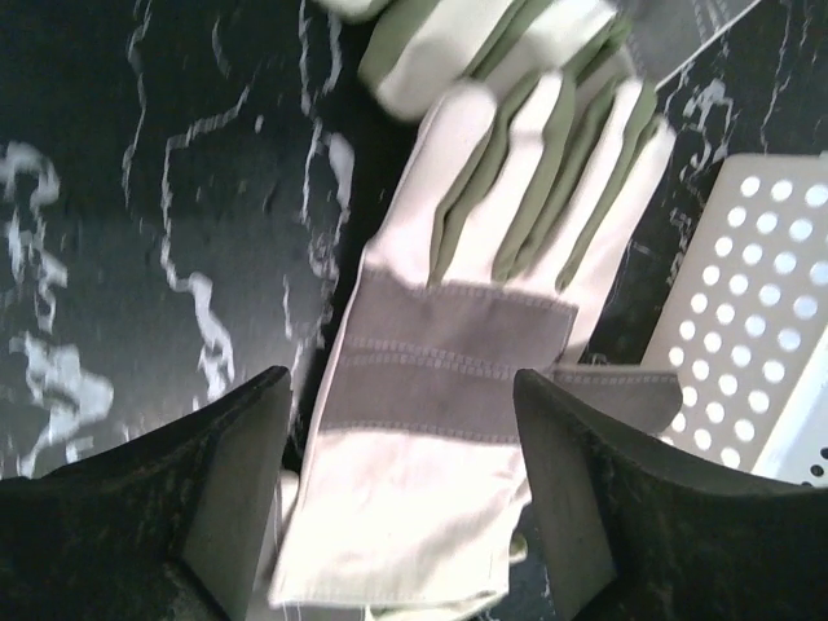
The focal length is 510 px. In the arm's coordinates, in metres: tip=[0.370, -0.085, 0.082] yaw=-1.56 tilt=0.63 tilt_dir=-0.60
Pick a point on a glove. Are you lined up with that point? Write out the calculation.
Glove: at (427, 44)
Spot straight below the gripper: (346, 313)
Error right in the picture ≈ 0.030 m
Error up in the picture ≈ 0.095 m
Picture right, in the arm's axes = (cos(yaw), sin(yaw)) = (cos(-1.56), sin(-1.56)) = (0.011, -1.000)
Picture up, in the arm's axes = (-sin(yaw), cos(yaw)) = (1.000, 0.011)
Move = error right · picture right + error up · picture up = 0.030 · (0.011, -1.000) + 0.095 · (1.000, 0.011) = (0.095, -0.029) m
Goal = tip + move = (0.370, -0.085) + (0.095, -0.029) = (0.465, -0.114) m
Distance to move = √(0.095² + (-0.029)²) = 0.099 m
Lined up (within 0.02 m)? 0.099 ≥ 0.02, so no
